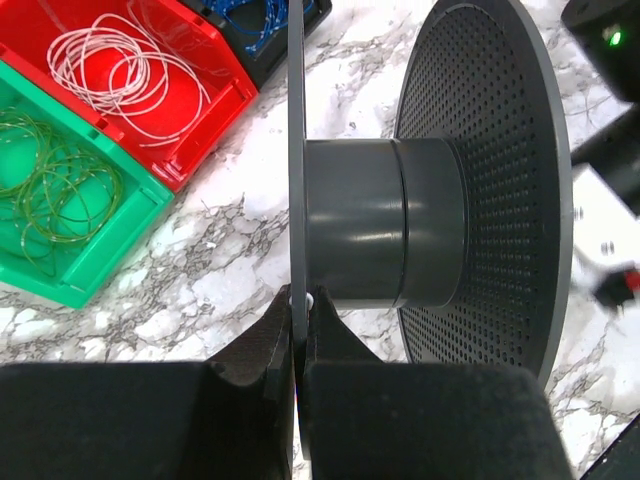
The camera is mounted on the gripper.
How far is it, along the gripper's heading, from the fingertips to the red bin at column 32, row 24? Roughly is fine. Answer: 0.26 metres
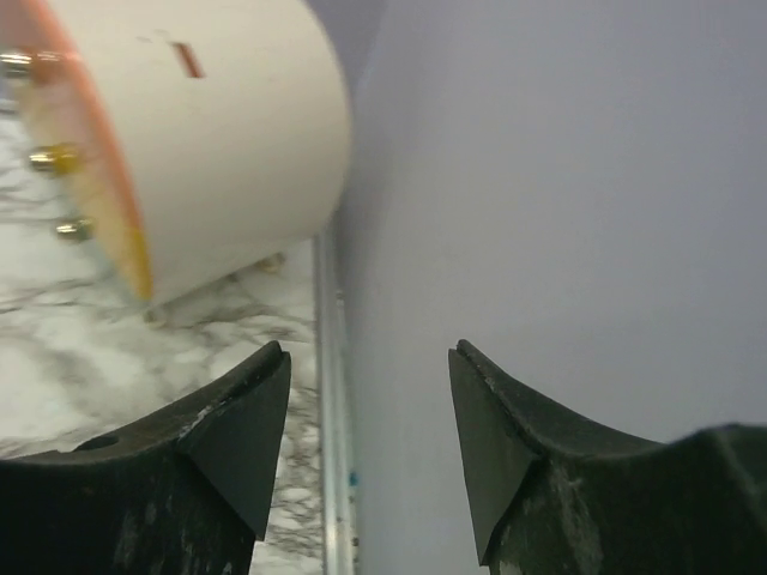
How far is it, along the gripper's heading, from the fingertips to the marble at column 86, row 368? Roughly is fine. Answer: 0.12 metres
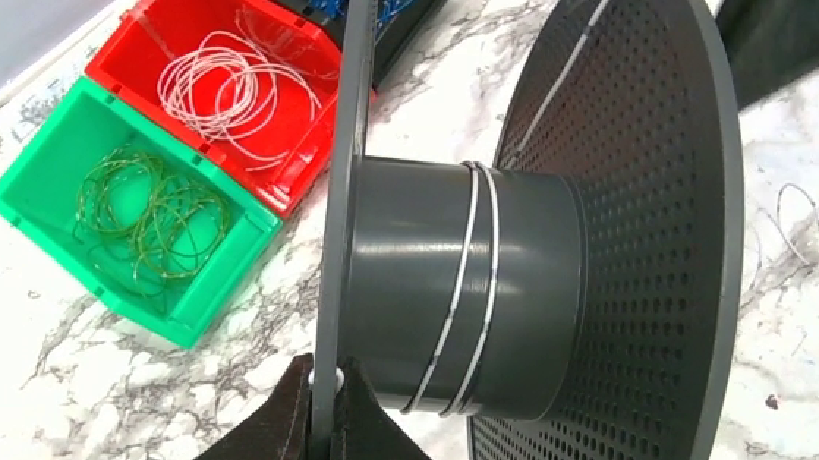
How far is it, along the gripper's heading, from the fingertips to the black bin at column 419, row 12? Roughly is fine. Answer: 0.37 metres
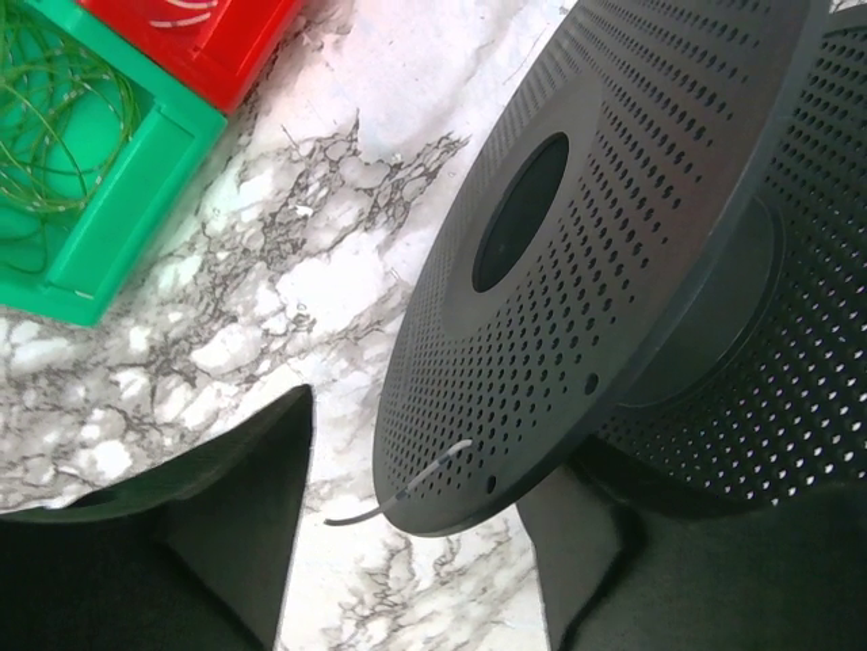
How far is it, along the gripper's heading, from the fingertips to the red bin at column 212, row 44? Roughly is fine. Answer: 0.16 metres
